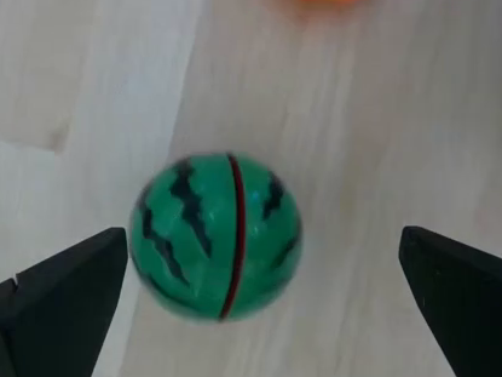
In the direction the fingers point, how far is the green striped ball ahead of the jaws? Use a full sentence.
Along the gripper's pointing direction, the green striped ball lies ahead of the fingertips by 0.9 cm.
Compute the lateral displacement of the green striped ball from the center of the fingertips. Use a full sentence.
The left/right gap between the gripper fingers and the green striped ball measures 1.4 cm left.
